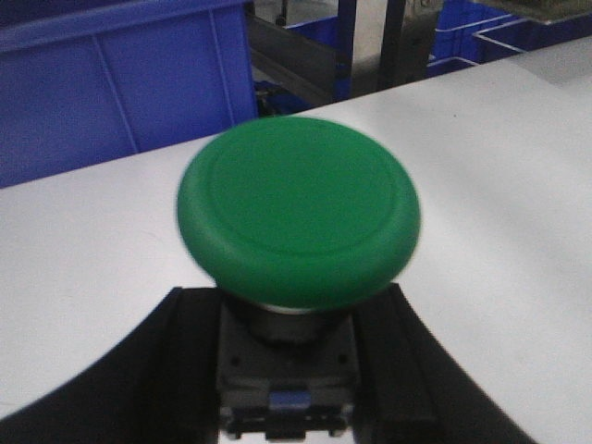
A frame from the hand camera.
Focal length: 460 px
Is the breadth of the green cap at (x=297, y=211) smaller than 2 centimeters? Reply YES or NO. NO.
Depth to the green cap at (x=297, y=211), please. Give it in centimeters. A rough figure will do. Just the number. 8
